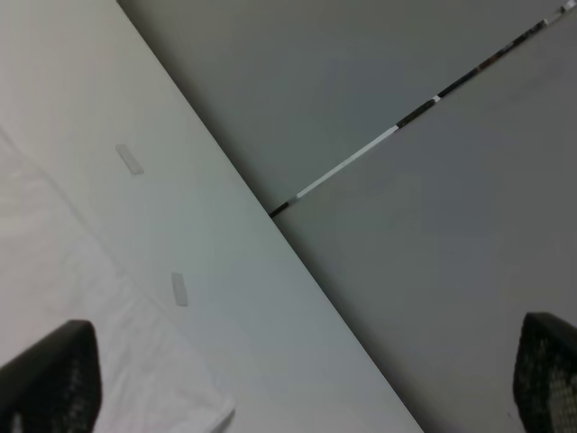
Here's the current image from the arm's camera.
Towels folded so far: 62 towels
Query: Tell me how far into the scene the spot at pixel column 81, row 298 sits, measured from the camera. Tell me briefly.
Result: 41.1 cm or so.
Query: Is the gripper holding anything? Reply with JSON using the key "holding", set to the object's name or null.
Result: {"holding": null}
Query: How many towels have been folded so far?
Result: 62 towels
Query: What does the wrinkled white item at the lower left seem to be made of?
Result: Thin fabric
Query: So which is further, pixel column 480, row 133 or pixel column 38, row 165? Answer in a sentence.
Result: Pixel column 480, row 133 is farther.
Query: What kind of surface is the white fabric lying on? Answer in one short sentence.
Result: It is lying on a plain, smooth, pale surface.
